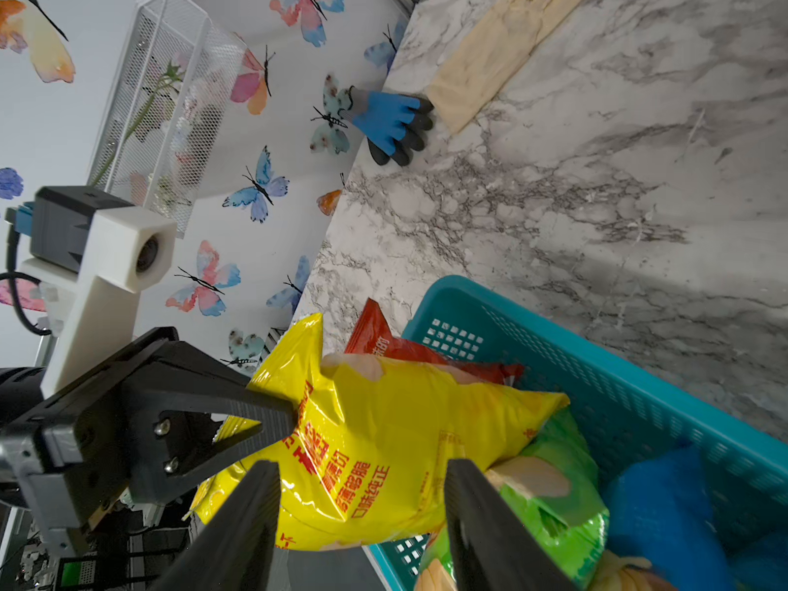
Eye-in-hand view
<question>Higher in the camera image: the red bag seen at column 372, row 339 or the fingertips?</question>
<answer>the red bag seen at column 372, row 339</answer>
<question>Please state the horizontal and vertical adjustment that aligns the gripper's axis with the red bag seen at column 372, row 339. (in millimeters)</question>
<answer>right: 12 mm, down: 43 mm</answer>
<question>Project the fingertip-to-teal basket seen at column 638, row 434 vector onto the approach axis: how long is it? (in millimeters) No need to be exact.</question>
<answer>137 mm</answer>
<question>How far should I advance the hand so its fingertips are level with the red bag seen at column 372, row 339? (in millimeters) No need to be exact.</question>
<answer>132 mm</answer>
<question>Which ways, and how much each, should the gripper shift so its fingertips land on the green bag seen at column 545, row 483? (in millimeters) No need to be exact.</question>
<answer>right: 99 mm, down: 71 mm, forward: 50 mm</answer>
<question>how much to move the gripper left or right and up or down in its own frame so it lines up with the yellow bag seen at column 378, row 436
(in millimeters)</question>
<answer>right: 11 mm, down: 35 mm</answer>
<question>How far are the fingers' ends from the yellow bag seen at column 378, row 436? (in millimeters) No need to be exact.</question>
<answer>59 mm</answer>
